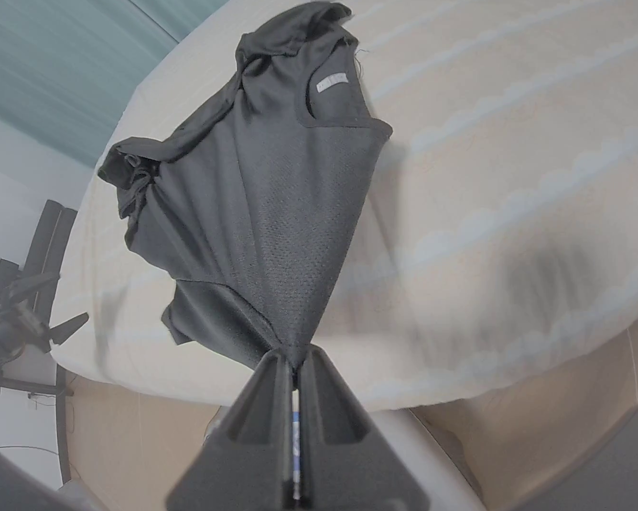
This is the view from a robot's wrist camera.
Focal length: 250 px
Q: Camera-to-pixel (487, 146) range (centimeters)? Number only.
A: 14.4
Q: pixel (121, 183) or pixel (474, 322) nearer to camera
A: pixel (474, 322)
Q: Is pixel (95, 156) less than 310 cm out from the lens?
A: yes
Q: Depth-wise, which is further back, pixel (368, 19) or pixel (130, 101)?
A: pixel (130, 101)
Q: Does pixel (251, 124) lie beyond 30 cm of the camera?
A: no
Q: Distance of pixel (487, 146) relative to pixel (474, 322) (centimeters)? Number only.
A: 11.4
